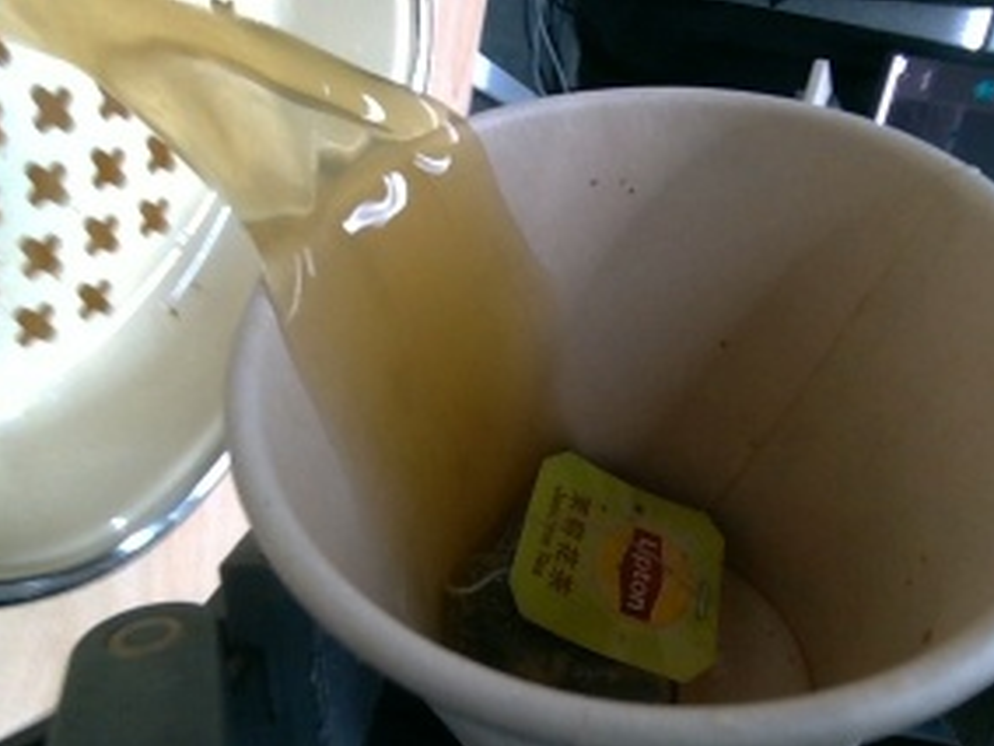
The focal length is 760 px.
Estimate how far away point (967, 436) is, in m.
0.079
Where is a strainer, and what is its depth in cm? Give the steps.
Position in the image: (43, 267)
Opposite edges: (43, 57), (43, 590)
Apparent span = 590 − 57 = 533 px
Real span ≈ 7.9 cm
Depth = focal length × real span / apparent span = 760 × 7.9 / 533 = 11.3 cm
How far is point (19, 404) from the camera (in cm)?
12.1
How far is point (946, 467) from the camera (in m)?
0.083
